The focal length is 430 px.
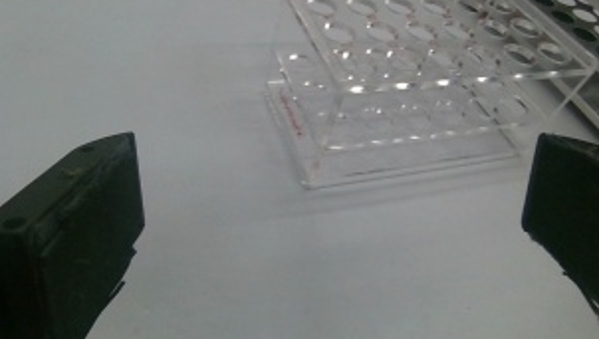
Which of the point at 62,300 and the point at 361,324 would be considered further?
the point at 361,324

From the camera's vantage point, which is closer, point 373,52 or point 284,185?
point 373,52

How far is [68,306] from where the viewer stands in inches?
2.55

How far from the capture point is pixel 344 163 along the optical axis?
0.245 meters

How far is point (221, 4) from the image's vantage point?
0.325 m

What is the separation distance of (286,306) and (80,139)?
0.135 m

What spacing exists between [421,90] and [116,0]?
228 mm

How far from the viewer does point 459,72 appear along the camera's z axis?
20.5cm

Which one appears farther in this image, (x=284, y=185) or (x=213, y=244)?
(x=284, y=185)

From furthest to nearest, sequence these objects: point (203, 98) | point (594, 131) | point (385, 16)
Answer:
point (594, 131) → point (203, 98) → point (385, 16)

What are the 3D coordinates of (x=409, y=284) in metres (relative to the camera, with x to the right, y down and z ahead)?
(0.051, 0.054, 0.206)

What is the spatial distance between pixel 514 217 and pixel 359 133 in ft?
0.334

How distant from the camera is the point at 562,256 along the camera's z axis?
91 mm

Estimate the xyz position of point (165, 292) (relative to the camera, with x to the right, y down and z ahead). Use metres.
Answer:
(-0.056, 0.051, 0.180)

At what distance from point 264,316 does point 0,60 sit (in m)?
0.213

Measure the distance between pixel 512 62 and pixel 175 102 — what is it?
185 mm

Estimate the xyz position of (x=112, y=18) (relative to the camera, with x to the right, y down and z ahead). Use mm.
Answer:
(-130, -105, 288)

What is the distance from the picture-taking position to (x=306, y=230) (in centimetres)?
21.3

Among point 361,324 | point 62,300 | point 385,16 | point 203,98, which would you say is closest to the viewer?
point 62,300

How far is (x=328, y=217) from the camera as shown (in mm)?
221

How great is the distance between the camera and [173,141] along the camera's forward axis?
0.759 feet

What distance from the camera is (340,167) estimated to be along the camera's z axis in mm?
243

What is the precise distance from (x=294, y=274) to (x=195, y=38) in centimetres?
18.2
